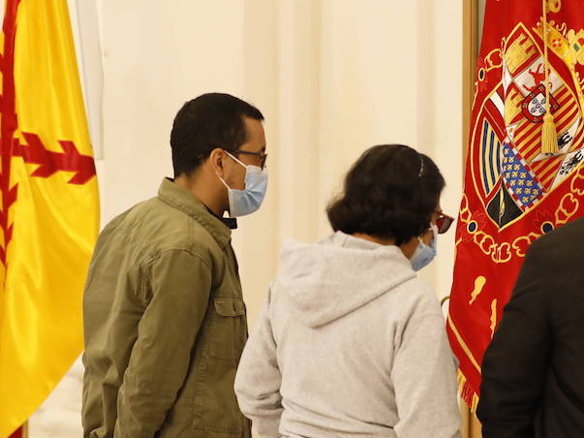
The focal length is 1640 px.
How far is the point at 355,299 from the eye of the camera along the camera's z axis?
291 centimetres

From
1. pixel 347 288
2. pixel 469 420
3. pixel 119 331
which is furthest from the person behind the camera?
pixel 469 420

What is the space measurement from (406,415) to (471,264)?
1152mm

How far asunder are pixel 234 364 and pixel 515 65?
102cm

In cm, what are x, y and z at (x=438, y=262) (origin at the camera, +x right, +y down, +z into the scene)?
(45, 13, 504)

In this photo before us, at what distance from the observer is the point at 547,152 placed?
3.88 m

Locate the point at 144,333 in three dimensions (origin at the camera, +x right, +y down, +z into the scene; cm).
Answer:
(-31, 24, 343)

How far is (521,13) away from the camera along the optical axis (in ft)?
12.8

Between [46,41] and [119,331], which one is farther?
[46,41]

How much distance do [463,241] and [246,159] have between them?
0.66 meters

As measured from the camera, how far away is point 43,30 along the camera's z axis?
4869 mm

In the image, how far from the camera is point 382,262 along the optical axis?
2917 mm

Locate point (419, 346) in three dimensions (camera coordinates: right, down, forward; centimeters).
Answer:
(22, 22, 285)

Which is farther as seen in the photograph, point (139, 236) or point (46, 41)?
point (46, 41)

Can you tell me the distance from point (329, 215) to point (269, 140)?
2.33 metres

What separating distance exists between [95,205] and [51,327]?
0.37m

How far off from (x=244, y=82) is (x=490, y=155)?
4.89 feet

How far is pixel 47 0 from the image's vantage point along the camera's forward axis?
16.0 feet

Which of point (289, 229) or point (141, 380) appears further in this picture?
point (289, 229)

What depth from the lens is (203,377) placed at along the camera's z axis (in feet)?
11.6

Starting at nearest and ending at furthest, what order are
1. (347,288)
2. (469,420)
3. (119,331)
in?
1. (347,288)
2. (119,331)
3. (469,420)

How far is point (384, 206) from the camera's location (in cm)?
295

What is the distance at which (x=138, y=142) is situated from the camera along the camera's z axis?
5.39 m
